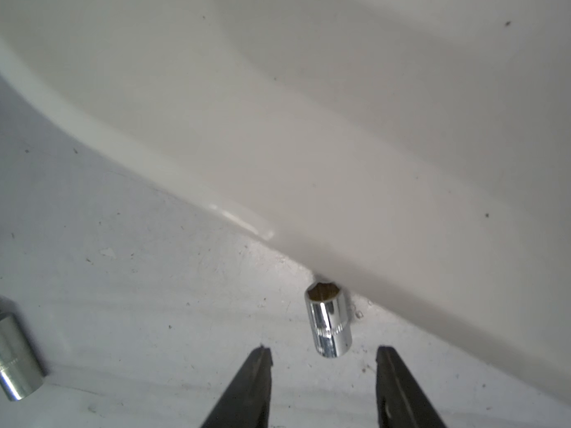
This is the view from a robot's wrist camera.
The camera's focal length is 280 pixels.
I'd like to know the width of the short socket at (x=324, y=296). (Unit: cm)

1.7 centimeters

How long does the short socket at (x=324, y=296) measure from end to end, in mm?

36 millimeters

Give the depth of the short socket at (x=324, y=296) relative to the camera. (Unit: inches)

4.6 inches

